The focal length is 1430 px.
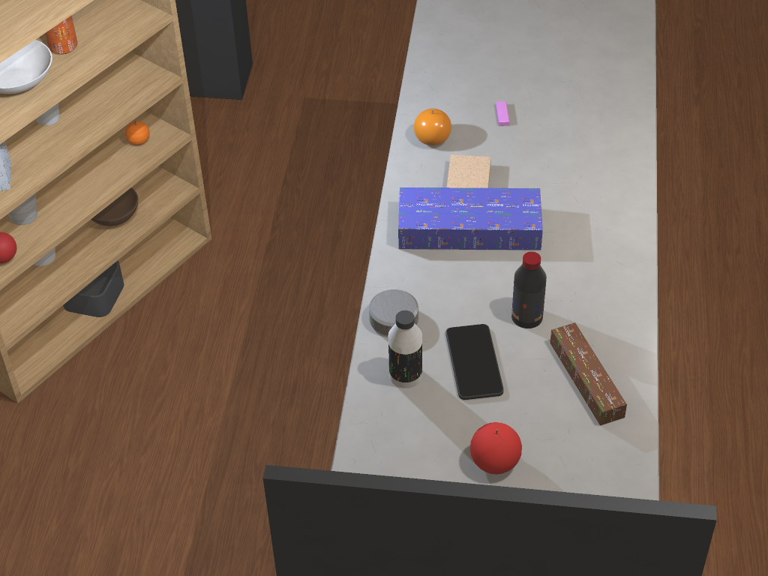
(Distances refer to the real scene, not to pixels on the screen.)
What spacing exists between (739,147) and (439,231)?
1.815m

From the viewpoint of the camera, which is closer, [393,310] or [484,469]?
[484,469]

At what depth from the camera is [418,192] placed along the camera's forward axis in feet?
8.579

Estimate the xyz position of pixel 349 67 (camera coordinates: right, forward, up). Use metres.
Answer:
(-0.107, 4.374, 0.676)

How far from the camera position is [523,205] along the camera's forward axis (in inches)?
101.78

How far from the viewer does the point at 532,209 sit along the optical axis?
8.458ft

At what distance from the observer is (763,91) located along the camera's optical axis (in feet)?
13.958

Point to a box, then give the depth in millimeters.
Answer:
(588,374), 2336 millimeters

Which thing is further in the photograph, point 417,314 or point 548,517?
point 417,314

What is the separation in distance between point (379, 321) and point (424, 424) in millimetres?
212

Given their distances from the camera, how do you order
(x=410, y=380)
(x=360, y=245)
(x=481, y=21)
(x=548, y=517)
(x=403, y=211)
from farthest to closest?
(x=360, y=245), (x=481, y=21), (x=403, y=211), (x=410, y=380), (x=548, y=517)

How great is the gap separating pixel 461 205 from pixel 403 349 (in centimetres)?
39.9

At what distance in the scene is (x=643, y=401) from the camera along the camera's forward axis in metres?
2.341

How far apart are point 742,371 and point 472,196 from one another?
1.229 m

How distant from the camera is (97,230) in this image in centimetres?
362.5

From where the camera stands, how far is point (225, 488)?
331.9 cm

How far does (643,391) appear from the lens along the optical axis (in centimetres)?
235.5

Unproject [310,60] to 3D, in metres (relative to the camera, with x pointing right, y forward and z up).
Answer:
(-0.228, 4.401, 0.701)
